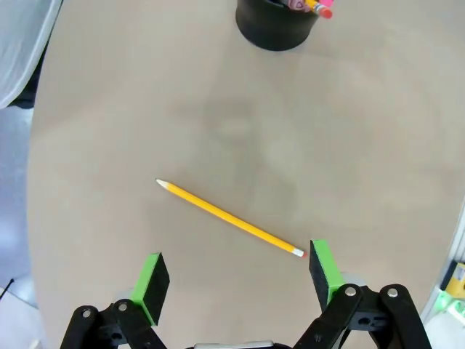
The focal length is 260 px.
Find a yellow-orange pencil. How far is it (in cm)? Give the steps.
Pixel: (170, 187)
Edge pixels: (156, 180), (305, 256)
Span in pixels = √((305 − 156)² + (256 − 180)²) = 167 px
Physical span ≈ 18.7 cm
Distance = focal length × physical span ÷ span in pixels = 260 × 18.7 ÷ 167 = 29.1 cm
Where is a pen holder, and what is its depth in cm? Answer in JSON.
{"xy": [273, 27], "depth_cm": 19.5}
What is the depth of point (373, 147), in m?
0.265
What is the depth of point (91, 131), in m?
0.269
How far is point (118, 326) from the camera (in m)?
0.087
